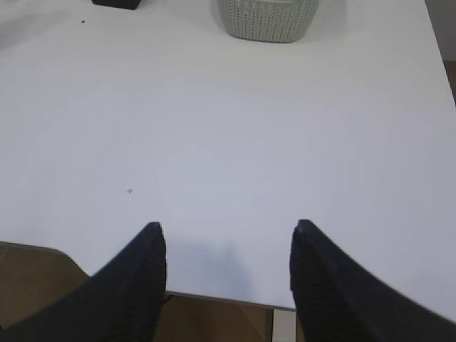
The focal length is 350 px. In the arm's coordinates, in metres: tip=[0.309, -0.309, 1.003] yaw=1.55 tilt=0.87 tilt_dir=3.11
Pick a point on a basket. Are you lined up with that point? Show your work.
Basket: at (267, 17)
Spot straight below the gripper: (218, 291)
Gap right in the picture ≈ 0.067 m
Gap up in the picture ≈ 0.345 m
Picture right, in the arm's axes = (cos(yaw), sin(yaw)) = (cos(1.55), sin(1.55)) = (0.021, 1.000)
Picture up, in the arm's axes = (-sin(yaw), cos(yaw)) = (-1.000, 0.021)
Move = gap right * picture right + gap up * picture up = 0.067 * (0.021, 1.000) + 0.345 * (-1.000, 0.021) = (-0.344, 0.074) m
New position = tip + move = (0.309, -0.309) + (-0.344, 0.074) = (-0.035, -0.235) m
Distance to move = sqrt((-0.344)^2 + 0.074^2) = 0.352 m
Lined up (within 0.02 m)? 0.352 >= 0.02, so no
